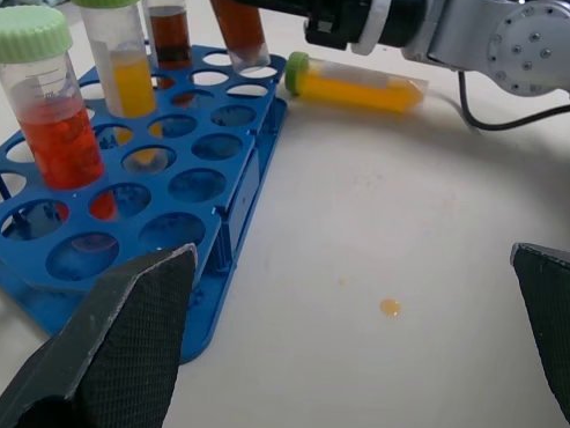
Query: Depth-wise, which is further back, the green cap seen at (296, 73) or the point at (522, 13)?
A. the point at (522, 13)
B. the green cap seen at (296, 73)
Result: B. the green cap seen at (296, 73)
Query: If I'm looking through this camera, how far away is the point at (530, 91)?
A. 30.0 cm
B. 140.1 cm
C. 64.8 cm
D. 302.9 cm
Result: A. 30.0 cm
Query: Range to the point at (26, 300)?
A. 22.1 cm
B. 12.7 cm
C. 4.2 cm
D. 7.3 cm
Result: A. 22.1 cm
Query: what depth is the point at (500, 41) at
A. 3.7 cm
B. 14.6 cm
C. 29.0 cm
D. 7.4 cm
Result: C. 29.0 cm
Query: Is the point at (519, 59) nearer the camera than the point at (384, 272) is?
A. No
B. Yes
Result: A. No
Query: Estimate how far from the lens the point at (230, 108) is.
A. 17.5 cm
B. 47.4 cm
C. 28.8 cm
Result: C. 28.8 cm
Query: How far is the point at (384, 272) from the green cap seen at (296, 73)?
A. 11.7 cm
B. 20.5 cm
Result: B. 20.5 cm
